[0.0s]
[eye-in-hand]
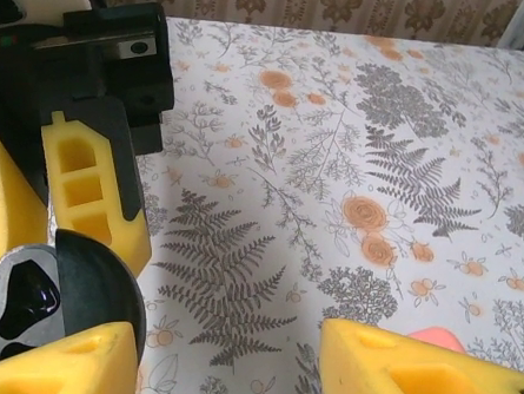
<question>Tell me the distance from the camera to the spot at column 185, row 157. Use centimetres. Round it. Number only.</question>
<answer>43</answer>
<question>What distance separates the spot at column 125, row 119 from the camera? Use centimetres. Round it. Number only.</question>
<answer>14</answer>
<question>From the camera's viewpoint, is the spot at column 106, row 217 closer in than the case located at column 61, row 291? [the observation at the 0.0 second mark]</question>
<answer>No</answer>
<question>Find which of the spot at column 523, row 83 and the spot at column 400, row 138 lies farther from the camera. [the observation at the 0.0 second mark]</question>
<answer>spot at column 523, row 83</answer>
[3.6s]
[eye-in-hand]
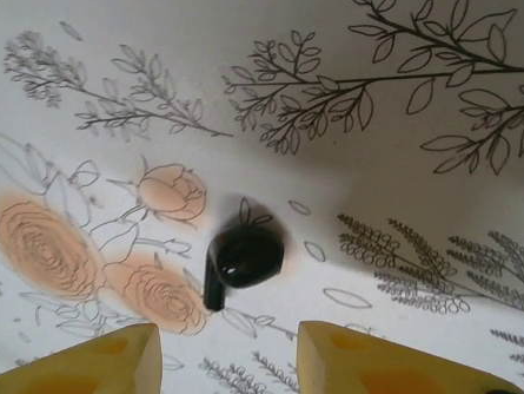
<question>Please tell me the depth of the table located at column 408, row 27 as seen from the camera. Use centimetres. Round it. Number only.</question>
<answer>8</answer>
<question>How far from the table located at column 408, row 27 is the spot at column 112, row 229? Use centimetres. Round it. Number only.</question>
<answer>9</answer>
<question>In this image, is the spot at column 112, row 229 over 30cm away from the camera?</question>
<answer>No</answer>
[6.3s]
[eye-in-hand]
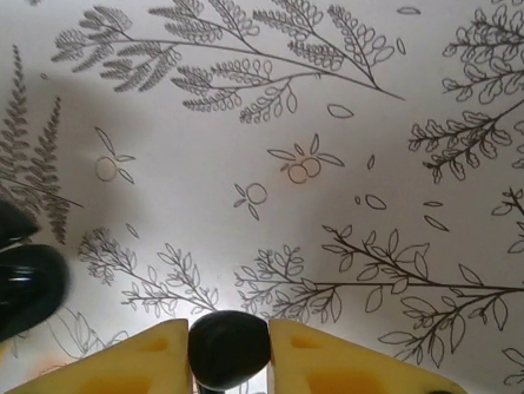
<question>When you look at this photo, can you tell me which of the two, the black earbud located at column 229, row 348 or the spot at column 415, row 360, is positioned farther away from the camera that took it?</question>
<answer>spot at column 415, row 360</answer>
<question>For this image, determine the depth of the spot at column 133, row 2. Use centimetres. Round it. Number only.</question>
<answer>13</answer>
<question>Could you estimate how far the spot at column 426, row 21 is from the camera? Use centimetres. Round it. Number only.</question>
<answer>10</answer>
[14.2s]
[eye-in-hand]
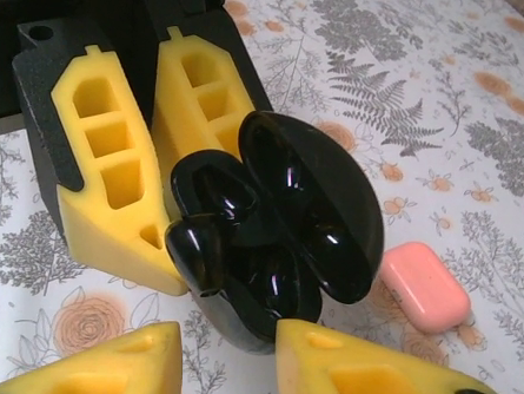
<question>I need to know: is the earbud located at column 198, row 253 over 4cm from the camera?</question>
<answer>Yes</answer>
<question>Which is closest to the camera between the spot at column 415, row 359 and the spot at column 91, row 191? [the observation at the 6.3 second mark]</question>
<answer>spot at column 415, row 359</answer>
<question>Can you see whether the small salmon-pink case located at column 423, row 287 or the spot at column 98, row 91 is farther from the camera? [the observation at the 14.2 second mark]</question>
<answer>small salmon-pink case located at column 423, row 287</answer>
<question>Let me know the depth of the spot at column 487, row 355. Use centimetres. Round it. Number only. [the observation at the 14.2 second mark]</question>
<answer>31</answer>
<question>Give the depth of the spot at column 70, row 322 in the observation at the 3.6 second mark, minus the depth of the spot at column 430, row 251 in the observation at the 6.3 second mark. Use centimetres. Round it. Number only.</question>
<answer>5</answer>
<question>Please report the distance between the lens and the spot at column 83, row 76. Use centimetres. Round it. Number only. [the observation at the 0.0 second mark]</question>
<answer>14</answer>
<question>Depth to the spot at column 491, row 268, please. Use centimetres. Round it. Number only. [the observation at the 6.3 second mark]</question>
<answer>11</answer>
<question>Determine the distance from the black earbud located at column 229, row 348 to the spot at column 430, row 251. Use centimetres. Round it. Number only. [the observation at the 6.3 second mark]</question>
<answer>5</answer>
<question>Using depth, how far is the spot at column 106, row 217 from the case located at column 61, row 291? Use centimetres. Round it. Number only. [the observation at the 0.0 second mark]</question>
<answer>3</answer>
